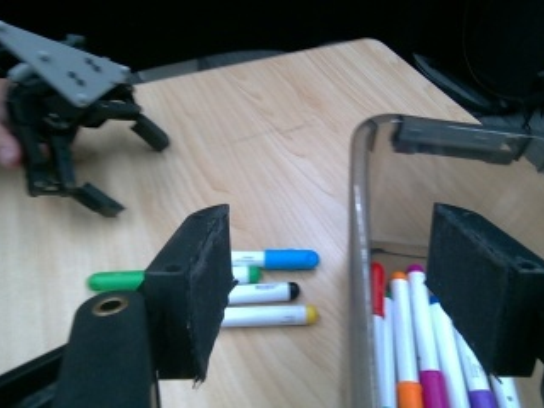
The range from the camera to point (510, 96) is 1405 millimetres.
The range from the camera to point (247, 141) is 426 millimetres.
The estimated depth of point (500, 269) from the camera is 65 millimetres.
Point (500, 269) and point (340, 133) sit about 390 millimetres from each other.
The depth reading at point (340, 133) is 440 millimetres.
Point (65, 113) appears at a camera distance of 318 millimetres.
